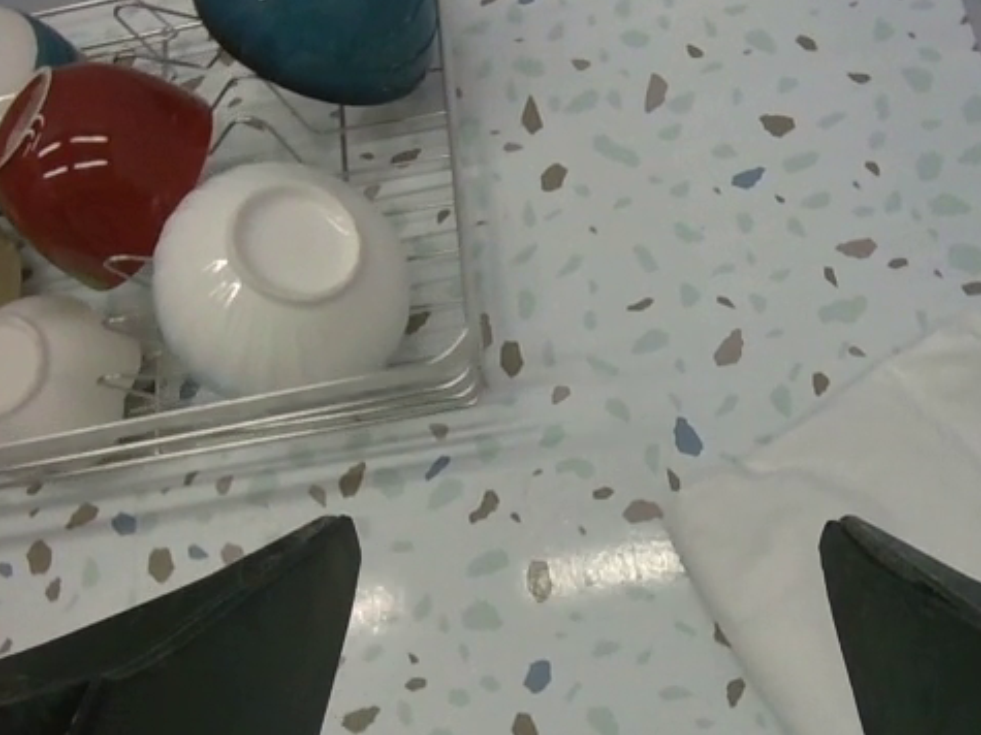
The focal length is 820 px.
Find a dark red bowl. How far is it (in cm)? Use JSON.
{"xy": [102, 143], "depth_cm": 36.8}
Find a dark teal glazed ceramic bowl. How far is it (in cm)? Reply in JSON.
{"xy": [325, 9], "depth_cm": 37.9}
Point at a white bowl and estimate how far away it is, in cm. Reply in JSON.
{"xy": [279, 267], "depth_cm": 33.5}
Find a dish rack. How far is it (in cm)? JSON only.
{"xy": [391, 151], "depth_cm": 48.4}
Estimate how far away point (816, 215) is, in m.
0.443
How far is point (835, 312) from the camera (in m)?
0.426
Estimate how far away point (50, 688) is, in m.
0.071
